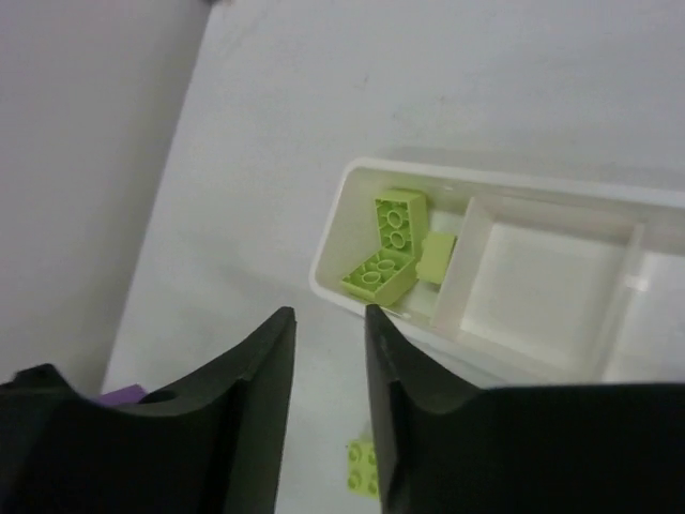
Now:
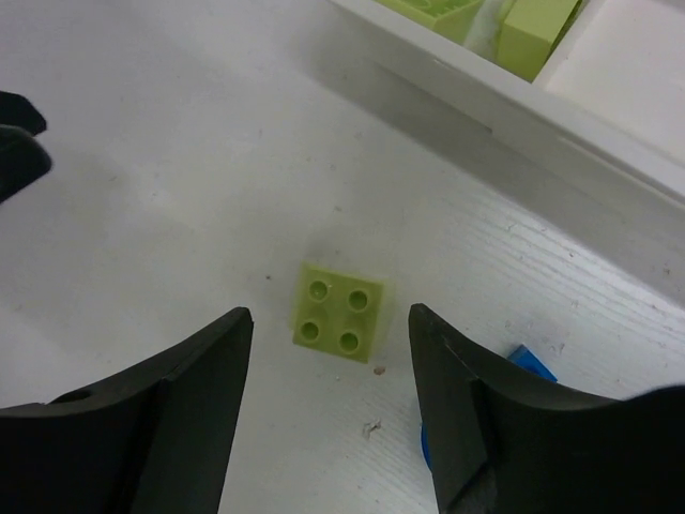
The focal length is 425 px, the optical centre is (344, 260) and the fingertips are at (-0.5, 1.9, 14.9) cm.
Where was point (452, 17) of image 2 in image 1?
[387, 285]
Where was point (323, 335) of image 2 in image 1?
[359, 485]
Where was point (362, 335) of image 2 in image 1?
[379, 483]
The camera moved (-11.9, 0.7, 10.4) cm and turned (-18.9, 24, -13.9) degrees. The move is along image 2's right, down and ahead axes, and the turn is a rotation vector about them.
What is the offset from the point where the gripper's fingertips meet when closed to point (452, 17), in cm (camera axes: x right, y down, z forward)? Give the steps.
In image 1: (387, 285)
Lens distortion: small
Without the rotation = (387, 285) rotated by (18.9, -24, 13.9) degrees = (213, 126)
Shift in x = 213 - 452 = -239 px
Pixels from centre = 213 - 344 = -131 px
Depth = (focal length * move right - pixels from centre * move ahead) / shift = (425 * (-11.9) - (-131) * 10.4) / (-239) = (-5057.5 - (-1362.4)) / (-239) = -3695.1 / (-239) = 15.5 cm
Right of the camera: about 4.0 cm
Down from the camera: about -9.0 cm
From the fingertips = (right, down, depth) - fingertips = (4.0, -9.0, 15.5) - (-0.5, 1.9, 14.9) = (4.5, -10.9, 0.6) cm
Would closing now pinch that exact spot? no
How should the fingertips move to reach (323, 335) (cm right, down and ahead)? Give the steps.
In image 1: (359, 485)
Lens distortion: small
Without the rotation = (359, 485) rotated by (18.9, -24, 13.9) degrees = (142, 315)
Shift in x = 142 - 323 = -181 px
Pixels from centre = 142 - 344 = -202 px
Depth = (focal length * move right - pixels from centre * move ahead) / shift = (425 * (-11.9) - (-202) * 10.4) / (-181) = (-5057.5 - (-2100.8)) / (-181) = -2956.7 / (-181) = 16.3 cm
Right of the camera = (x - centre x) * depth / focal length = (323 - 344) * 16.3 / 425 = -0.8 cm
Down from the camera = (y - centre y) * depth / focal length = (335 - 260) * 16.3 / 425 = 2.9 cm
From the fingertips = (right, down, depth) - fingertips = (-0.8, 2.9, 16.3) - (-0.5, 1.9, 14.9) = (-0.3, 1.0, 1.4) cm
Would closing now pinch that exact spot? maybe
